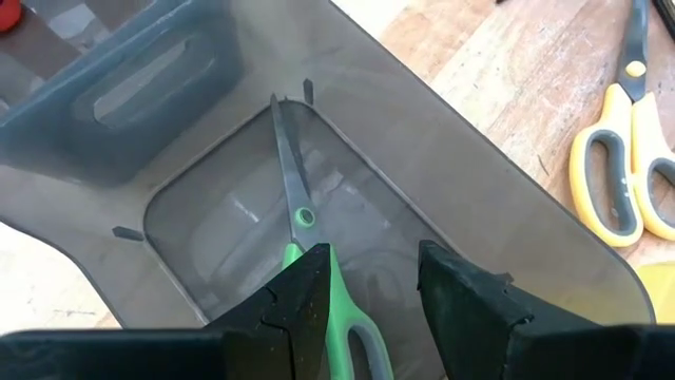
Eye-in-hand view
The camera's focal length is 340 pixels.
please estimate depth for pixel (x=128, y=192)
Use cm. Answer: 19.0
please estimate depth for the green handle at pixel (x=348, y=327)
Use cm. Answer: 15.3
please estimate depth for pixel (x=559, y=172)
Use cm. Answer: 20.2
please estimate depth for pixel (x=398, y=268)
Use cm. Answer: 18.6
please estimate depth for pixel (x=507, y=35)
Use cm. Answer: 22.7
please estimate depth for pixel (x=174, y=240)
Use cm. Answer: 18.7
